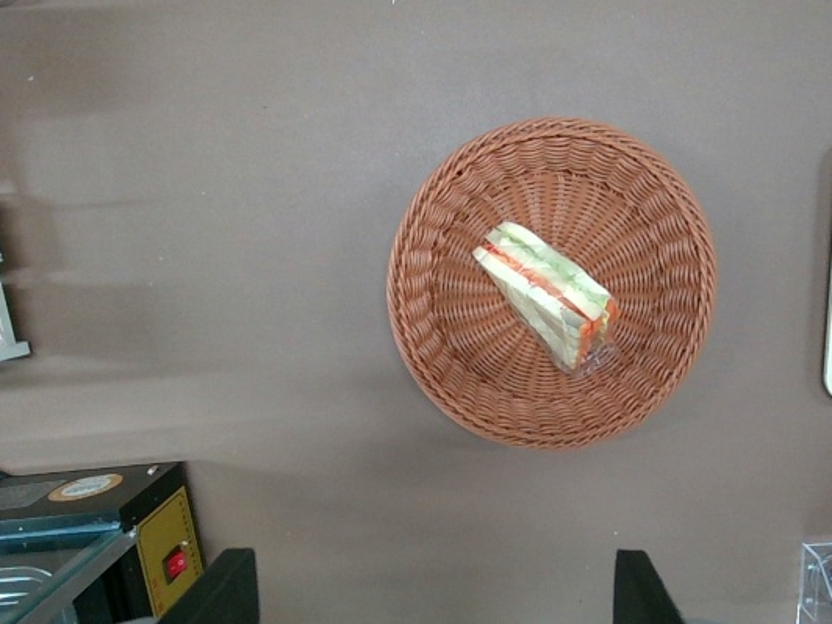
the basket est. width = 11.4 in
